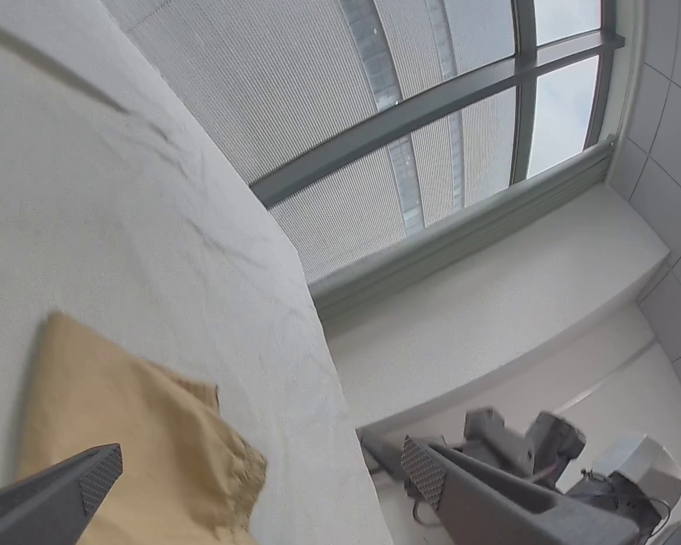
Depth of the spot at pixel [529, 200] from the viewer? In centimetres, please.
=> 194.3 centimetres
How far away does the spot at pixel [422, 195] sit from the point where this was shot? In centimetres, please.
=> 178.5 centimetres
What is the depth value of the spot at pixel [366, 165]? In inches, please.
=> 58.2 inches
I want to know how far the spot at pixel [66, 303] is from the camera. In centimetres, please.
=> 18.1 centimetres
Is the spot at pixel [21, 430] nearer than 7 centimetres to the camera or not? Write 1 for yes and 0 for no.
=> 0
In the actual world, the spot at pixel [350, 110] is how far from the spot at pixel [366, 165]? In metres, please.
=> 0.272 metres
